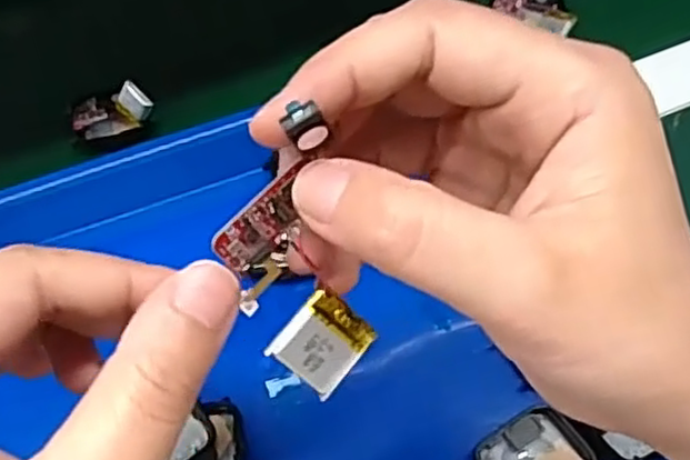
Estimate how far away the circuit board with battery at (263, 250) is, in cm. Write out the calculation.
Edge pixels: (284, 109), (346, 377)
Physical size ~ 6.1 cm
Size in the image = sqrt((346 - 284)**2 + (377 - 109)**2) = 275 px
Focal length ~ 760 px
Depth = focal length * physical size / size in the image = 760 * 6.1 / 275 = 16.9 cm
